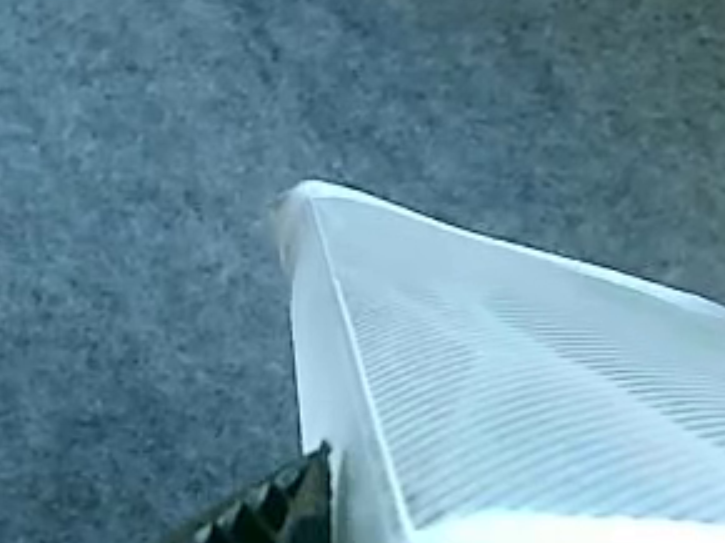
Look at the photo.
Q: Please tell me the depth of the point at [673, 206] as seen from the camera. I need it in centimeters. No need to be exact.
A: 41 cm
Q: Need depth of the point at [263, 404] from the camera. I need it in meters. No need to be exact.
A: 0.37 m
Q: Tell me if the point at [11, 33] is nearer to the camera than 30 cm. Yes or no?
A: No
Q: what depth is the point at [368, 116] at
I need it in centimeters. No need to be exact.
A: 41 cm
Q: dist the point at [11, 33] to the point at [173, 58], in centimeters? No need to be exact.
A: 6 cm
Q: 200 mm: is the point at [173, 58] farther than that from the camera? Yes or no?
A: Yes
